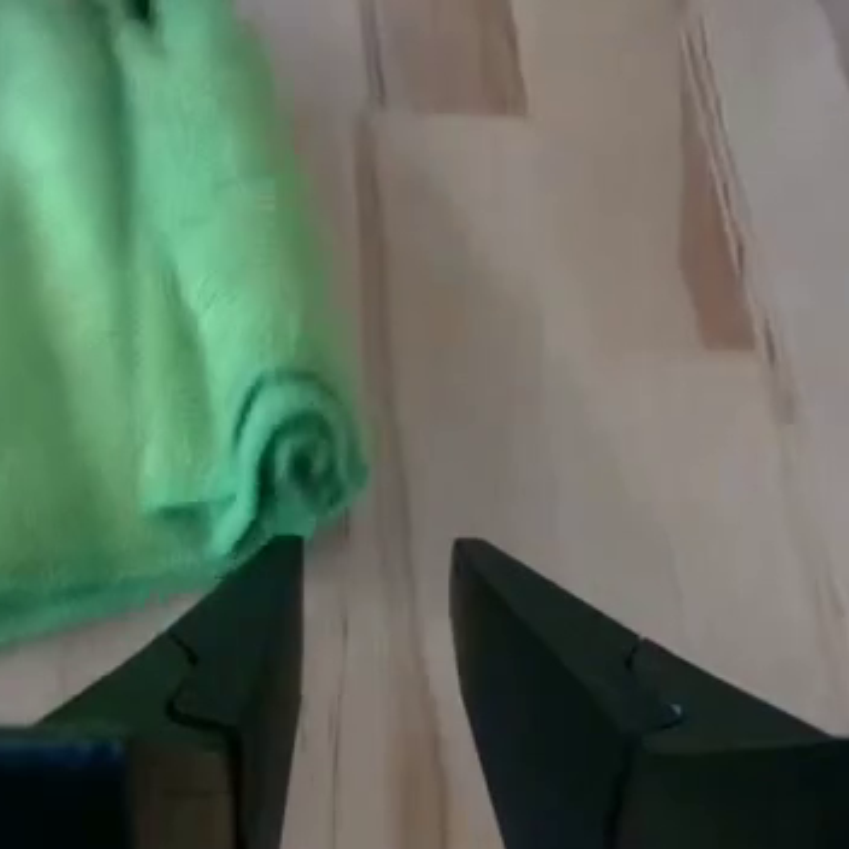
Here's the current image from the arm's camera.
- Given the gripper's current pointing direction, how far ahead of the fingertips is the small coil at (302, 459)?
- The approach-axis offset between the TCP and the small coil at (302, 459) is 1.0 in.
